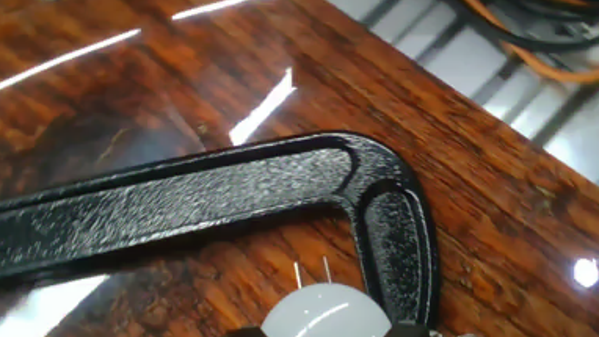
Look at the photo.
> Let me know the depth of the point at 198,8. I need it in mm. Reply in plain English.
Depth: 423mm.
> Give a pixel on the C-shaped clamp, and its distance along the optical axis in mm.
162,210, 369mm
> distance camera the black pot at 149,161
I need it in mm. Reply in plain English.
I don't see a black pot.
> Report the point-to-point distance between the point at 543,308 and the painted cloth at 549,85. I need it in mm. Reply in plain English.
I can't tell, because I don't see any painted cloth.
